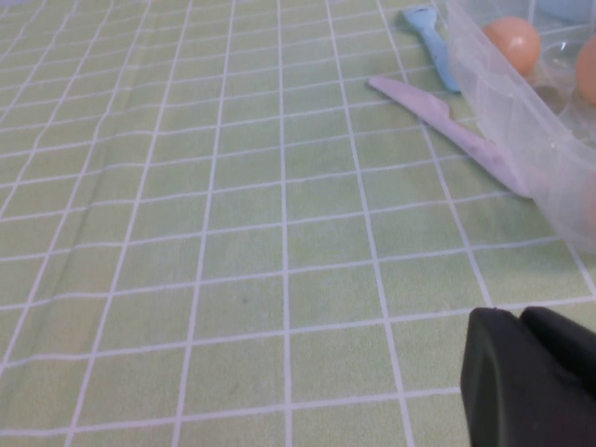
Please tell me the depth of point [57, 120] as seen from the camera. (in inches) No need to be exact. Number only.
19

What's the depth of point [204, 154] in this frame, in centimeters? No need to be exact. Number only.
40

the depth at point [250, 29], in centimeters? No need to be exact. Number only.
55

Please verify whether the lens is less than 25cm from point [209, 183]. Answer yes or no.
no

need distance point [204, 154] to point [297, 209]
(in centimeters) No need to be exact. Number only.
10

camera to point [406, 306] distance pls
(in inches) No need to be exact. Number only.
11

